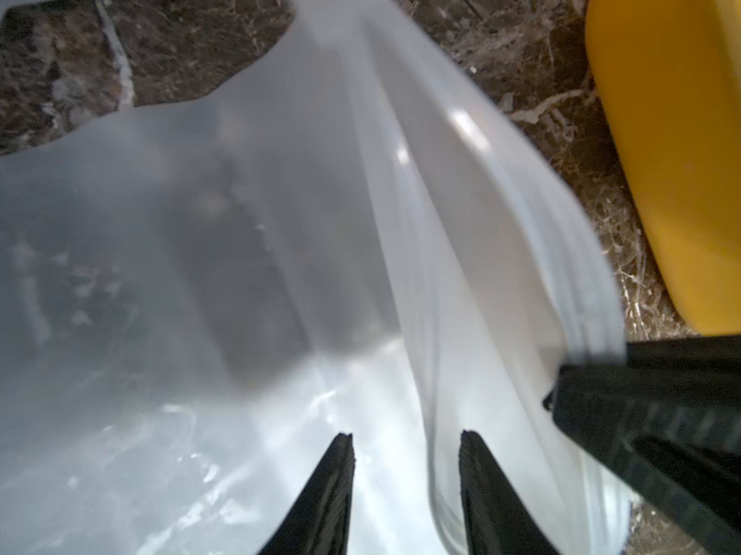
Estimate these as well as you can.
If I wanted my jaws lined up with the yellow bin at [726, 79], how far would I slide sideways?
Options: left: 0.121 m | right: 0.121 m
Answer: right: 0.121 m
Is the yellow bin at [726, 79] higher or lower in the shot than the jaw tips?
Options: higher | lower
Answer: higher
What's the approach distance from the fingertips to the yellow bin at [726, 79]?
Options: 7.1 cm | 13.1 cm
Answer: 7.1 cm
